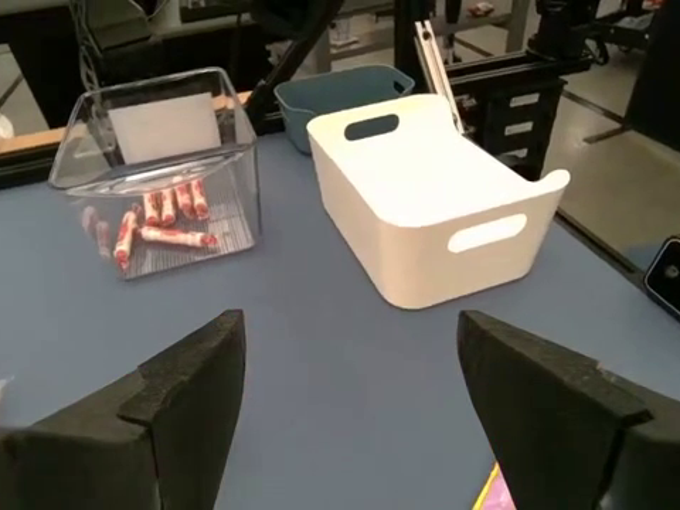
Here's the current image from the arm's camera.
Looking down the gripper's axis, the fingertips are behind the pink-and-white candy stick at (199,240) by 27.4 cm.
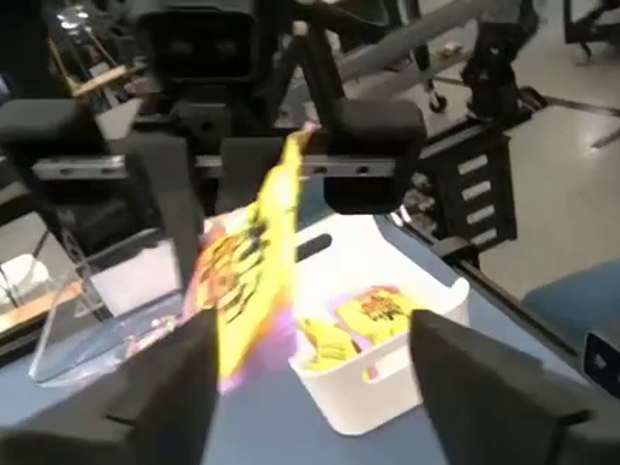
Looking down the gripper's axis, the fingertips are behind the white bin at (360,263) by 35.0 cm.
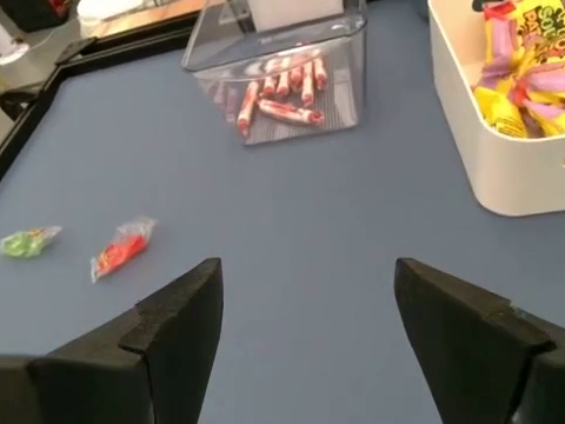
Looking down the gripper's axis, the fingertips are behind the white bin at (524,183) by 12.8 cm.
